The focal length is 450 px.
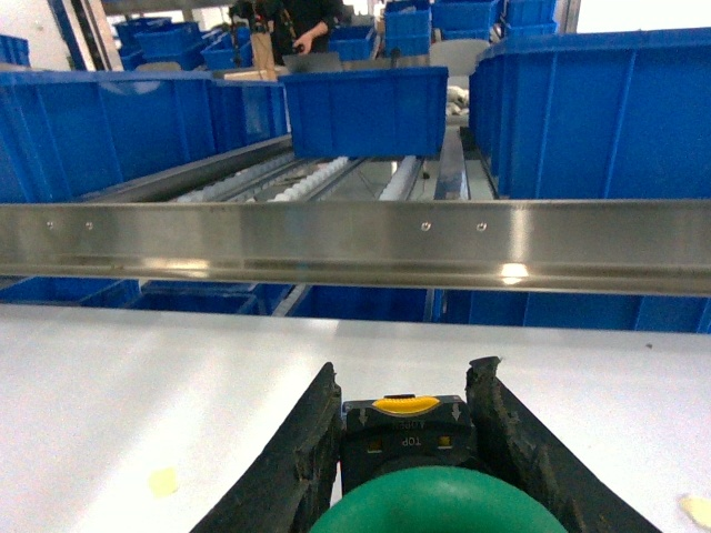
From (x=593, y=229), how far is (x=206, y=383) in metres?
0.441

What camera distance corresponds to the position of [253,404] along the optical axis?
1.549 feet

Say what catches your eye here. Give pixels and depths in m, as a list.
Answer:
- green button (434, 501): 0.065 m

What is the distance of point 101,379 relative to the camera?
527 mm

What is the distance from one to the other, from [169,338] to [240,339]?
0.099 meters

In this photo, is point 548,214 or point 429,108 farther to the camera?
point 429,108

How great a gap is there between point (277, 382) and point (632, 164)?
42.6cm

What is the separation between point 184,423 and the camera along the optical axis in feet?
1.497

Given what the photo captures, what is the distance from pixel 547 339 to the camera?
52.1cm

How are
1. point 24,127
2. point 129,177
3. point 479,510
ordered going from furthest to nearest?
point 129,177
point 24,127
point 479,510

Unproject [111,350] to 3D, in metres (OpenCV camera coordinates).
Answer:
(-0.322, 0.098, 0.575)

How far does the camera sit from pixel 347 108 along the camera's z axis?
90.0cm

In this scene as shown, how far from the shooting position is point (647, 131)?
41.0 centimetres

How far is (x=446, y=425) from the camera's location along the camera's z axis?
8.8cm

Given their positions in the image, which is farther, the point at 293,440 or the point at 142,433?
the point at 142,433

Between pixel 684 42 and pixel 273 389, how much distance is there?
49.8 cm

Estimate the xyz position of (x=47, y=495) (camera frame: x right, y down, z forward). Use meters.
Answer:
(-0.279, 0.197, 0.397)

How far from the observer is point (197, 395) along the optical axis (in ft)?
1.610
